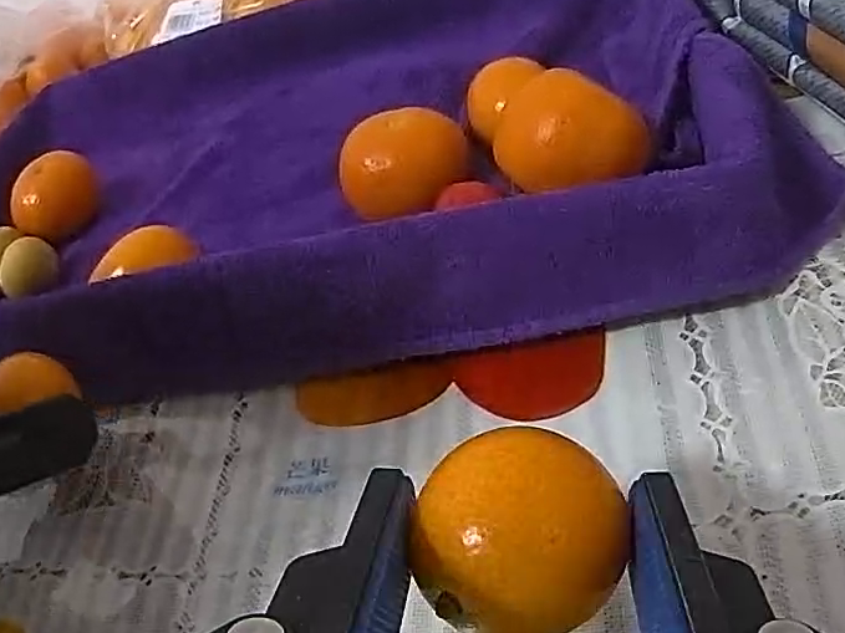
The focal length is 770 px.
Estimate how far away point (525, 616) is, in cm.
10.3
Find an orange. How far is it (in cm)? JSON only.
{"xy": [523, 526], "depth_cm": 10.4}
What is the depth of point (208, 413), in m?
0.202
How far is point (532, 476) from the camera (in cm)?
10.8
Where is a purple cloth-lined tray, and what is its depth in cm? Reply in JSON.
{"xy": [212, 133], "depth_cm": 32.8}
